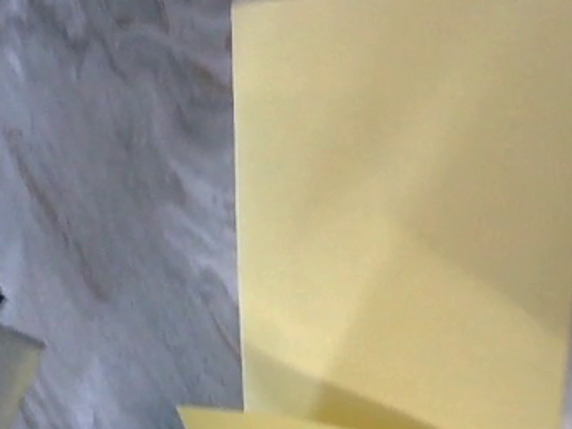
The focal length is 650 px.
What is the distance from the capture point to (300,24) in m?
0.164

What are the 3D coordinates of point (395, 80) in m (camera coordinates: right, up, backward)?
(0.024, 0.029, -0.143)

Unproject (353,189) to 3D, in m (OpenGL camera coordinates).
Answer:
(0.016, 0.006, -0.155)

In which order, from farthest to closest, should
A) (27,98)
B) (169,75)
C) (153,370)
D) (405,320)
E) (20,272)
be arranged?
(20,272) → (27,98) → (153,370) → (169,75) → (405,320)

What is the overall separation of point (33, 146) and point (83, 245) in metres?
0.061

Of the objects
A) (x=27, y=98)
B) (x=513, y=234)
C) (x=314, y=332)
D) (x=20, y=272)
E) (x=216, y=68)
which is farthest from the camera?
(x=20, y=272)

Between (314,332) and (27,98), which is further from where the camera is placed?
(27,98)

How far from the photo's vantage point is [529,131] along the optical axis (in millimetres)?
119

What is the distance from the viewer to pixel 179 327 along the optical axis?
0.737 ft

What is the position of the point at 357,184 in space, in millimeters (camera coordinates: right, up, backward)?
(17, 7, -154)

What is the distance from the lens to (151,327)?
241 mm

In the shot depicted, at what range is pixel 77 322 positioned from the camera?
0.965ft

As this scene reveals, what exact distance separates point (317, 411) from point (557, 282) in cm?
8.2

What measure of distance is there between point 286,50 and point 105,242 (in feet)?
0.422

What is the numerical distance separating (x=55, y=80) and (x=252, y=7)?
0.135 m

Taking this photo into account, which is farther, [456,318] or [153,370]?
[153,370]

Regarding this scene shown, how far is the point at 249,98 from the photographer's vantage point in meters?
0.183

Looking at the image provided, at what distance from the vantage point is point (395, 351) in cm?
14.9

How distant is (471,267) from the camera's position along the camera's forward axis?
0.131 m

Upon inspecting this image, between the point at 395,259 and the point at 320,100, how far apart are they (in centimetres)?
4.4

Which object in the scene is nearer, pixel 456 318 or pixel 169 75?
pixel 456 318

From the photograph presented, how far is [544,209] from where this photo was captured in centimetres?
11.7

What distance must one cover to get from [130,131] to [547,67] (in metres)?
0.158
